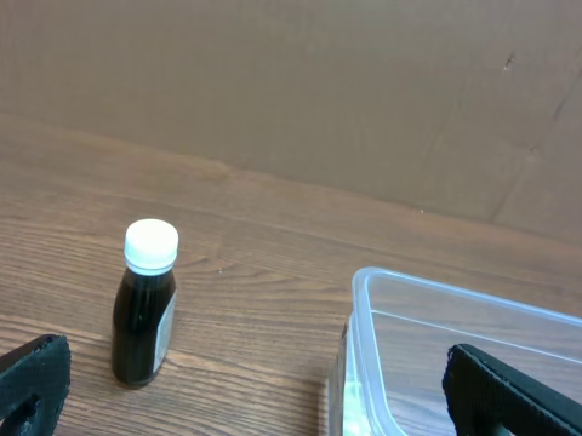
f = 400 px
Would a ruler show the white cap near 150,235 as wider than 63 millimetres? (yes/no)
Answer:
no
